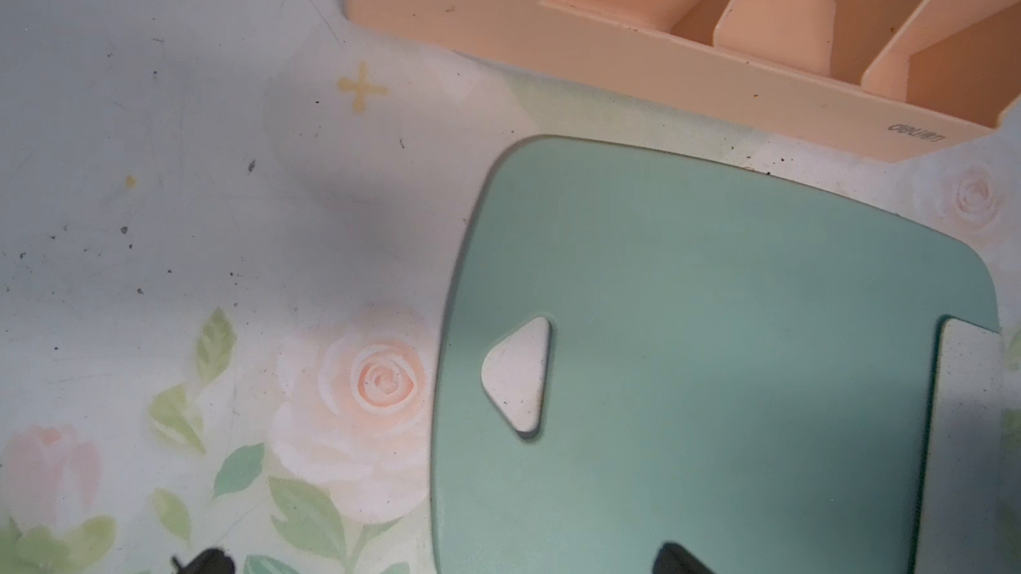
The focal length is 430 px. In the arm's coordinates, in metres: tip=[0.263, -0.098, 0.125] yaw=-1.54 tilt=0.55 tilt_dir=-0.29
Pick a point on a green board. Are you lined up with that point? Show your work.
Green board: at (746, 304)
Spot straight below the gripper: (401, 413)
Gap right in the picture ~ 0.191 m
Gap up in the picture ~ 0.049 m
Picture right, in the arm's axes = (cos(yaw), sin(yaw)) = (cos(-1.54), sin(-1.54)) = (0.031, -1.000)
Picture up, in the arm's axes = (-sin(yaw), cos(yaw)) = (1.000, 0.031)
Move = gap right * picture right + gap up * picture up = 0.191 * (0.031, -1.000) + 0.049 * (1.000, 0.031) = (0.055, -0.189) m
Target = tip + move = (0.263, -0.098) + (0.055, -0.189) = (0.318, -0.287) m
Length of the move = sqrt(0.055**2 + (-0.189)**2) = 0.197 m
Lined up (within 0.02 m)? 0.197 >= 0.02, so no
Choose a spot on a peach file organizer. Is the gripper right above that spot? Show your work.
Peach file organizer: at (857, 22)
Spot straight below the gripper: (401, 413)
Gap right in the picture ~ 0.222 m
Gap up in the picture ~ 0.179 m
Picture right, in the arm's axes = (cos(yaw), sin(yaw)) = (cos(-1.54), sin(-1.54)) = (0.031, -1.000)
Picture up, in the arm's axes = (-sin(yaw), cos(yaw)) = (1.000, 0.031)
Move = gap right * picture right + gap up * picture up = 0.222 * (0.031, -1.000) + 0.179 * (1.000, 0.031) = (0.186, -0.216) m
Target = tip + move = (0.263, -0.098) + (0.186, -0.216) = (0.449, -0.314) m
Length of the move = sqrt(0.186**2 + (-0.216)**2) = 0.285 m
Lined up (within 0.02 m)? 0.285 >= 0.02, so no
